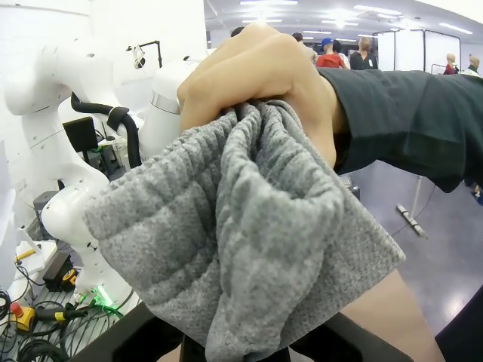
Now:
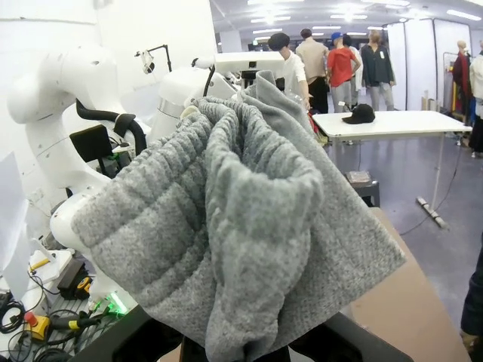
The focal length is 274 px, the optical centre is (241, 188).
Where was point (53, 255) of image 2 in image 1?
[39, 246]
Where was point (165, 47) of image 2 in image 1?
[157, 43]
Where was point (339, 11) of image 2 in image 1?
[331, 17]
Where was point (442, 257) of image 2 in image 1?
[420, 264]
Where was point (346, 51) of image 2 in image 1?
[335, 57]
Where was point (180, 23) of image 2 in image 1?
[173, 20]
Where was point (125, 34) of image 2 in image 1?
[117, 27]
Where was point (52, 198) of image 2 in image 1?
[35, 189]
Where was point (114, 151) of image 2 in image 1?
[99, 144]
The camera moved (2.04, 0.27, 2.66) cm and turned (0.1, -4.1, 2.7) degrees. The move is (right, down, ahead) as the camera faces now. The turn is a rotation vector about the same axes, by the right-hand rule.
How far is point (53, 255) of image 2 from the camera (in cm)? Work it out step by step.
In image 1: (39, 246)
Lens distortion: too large to triangulate
Depth ≈ 88.0 cm
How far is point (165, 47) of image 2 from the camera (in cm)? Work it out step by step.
In image 1: (157, 43)
Lens distortion: too large to triangulate
Depth ≈ 216.1 cm
